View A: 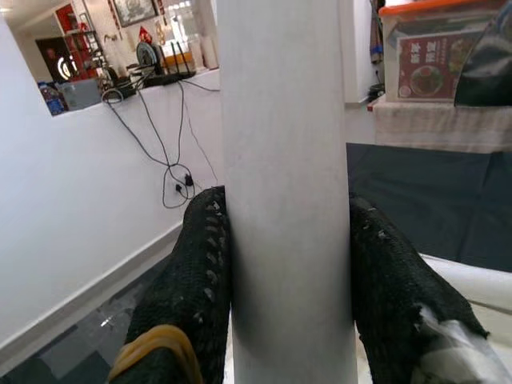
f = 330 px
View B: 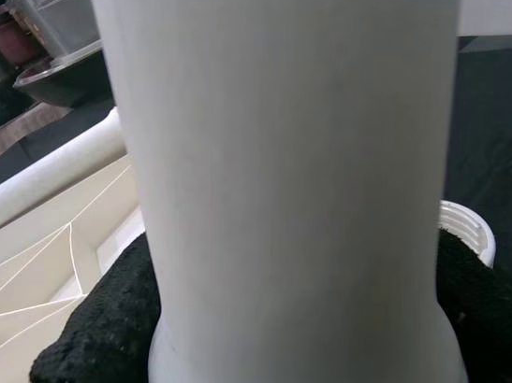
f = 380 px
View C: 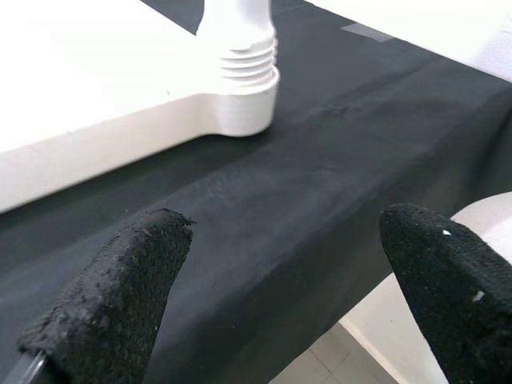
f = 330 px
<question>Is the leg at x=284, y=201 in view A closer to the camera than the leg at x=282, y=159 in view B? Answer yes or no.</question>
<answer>no</answer>
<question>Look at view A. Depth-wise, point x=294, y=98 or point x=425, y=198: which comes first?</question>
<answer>point x=294, y=98</answer>
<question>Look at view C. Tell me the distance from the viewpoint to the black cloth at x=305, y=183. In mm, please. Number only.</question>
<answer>219</answer>
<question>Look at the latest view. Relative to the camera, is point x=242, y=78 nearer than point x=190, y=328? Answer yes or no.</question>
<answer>no</answer>
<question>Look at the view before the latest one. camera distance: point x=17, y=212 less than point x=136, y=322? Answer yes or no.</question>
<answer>no</answer>
